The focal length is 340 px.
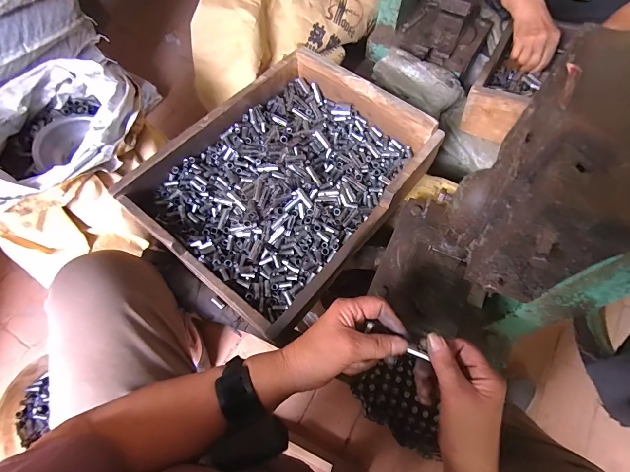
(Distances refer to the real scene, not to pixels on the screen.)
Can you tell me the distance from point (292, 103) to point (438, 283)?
443mm

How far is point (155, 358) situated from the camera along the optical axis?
0.469m

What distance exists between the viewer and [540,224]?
0.756 feet

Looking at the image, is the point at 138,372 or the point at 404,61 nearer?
the point at 138,372

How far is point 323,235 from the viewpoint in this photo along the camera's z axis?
56.9cm

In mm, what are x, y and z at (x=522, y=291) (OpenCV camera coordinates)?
(188, 51, 307)

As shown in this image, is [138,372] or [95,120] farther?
[95,120]

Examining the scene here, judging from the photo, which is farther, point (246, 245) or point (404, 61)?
point (404, 61)

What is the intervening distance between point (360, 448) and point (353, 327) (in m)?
0.567

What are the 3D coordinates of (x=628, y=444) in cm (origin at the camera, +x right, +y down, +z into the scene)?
(71.1, 47.4, 76.6)

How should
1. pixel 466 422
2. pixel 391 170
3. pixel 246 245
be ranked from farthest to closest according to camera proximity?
pixel 391 170, pixel 246 245, pixel 466 422

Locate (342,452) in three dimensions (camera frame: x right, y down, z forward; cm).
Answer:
(6.3, 48.8, 76.1)

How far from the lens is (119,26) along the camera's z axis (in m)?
1.322

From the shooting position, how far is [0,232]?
0.605m

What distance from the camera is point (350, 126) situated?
66.5 cm

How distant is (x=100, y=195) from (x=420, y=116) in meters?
0.578

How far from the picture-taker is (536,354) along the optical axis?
0.851m

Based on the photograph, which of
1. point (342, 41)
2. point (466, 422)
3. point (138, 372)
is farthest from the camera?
point (342, 41)

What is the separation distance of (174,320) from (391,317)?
33.9 cm

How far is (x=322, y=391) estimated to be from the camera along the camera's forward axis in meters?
0.844

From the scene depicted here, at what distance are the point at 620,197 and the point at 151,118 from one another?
1294mm

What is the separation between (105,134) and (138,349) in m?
0.391

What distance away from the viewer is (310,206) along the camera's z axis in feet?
1.903
